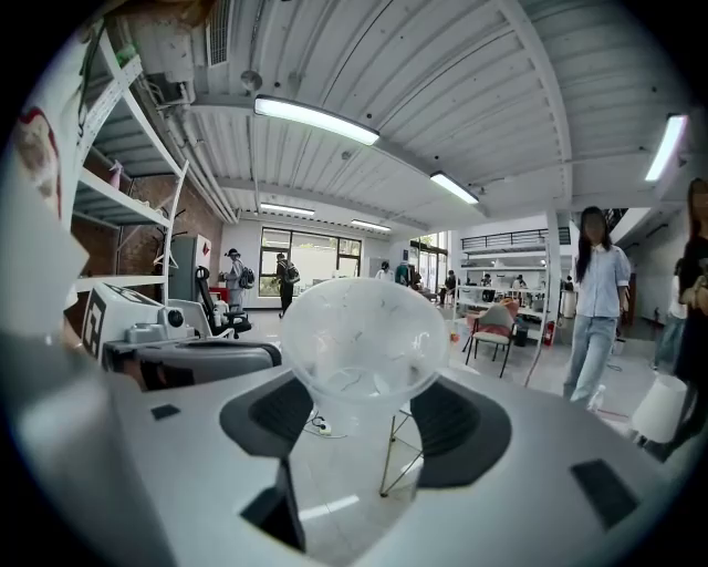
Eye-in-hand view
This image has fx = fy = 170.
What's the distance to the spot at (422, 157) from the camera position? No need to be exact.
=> Approximately 2.1 meters.
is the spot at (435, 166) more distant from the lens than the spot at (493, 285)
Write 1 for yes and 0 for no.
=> 0
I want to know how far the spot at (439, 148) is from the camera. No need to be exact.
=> Roughly 1.8 meters.
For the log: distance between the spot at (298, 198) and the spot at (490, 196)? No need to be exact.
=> About 4.1 meters, straight-line.
